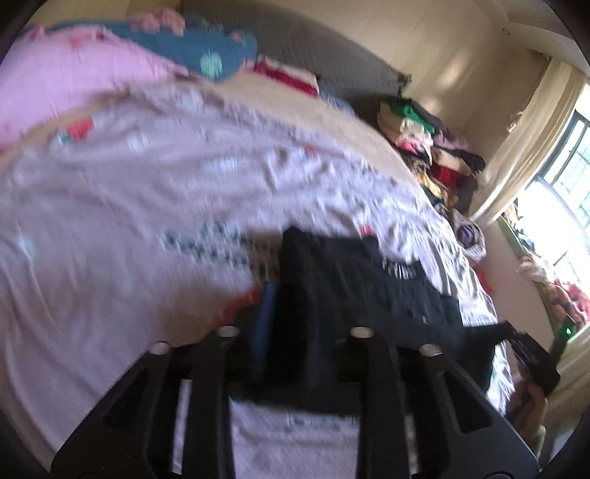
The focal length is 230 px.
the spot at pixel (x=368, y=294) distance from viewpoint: 10.5 in.
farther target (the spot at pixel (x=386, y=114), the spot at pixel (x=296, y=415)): The spot at pixel (x=386, y=114).
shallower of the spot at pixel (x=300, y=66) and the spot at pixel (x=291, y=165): The spot at pixel (x=291, y=165).
